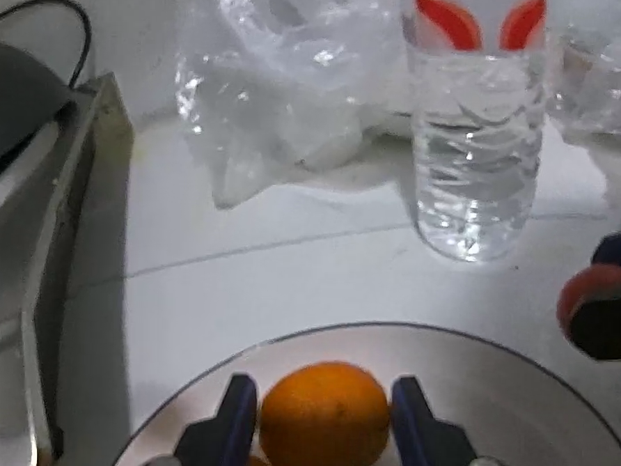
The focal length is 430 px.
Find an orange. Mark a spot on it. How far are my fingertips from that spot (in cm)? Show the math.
Where the fingertips would meet: pixel (319, 393), depth ≈ 13.1 cm
Orange: pixel (324, 418), depth ≈ 10.8 cm
Forward = object depth − fingertip depth = 10.8 − 13.1 = -2.3 cm
Right of the fingertips ≈ 0.2 cm
Down from the fingertips ≈ 0.1 cm
Straight-line distance = √(forward² + right² + down²) = √((-2.3)² + 0.2² + 0.1²) = 2.3 cm
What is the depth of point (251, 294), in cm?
21.9
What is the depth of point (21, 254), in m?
0.143
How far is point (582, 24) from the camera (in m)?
0.503
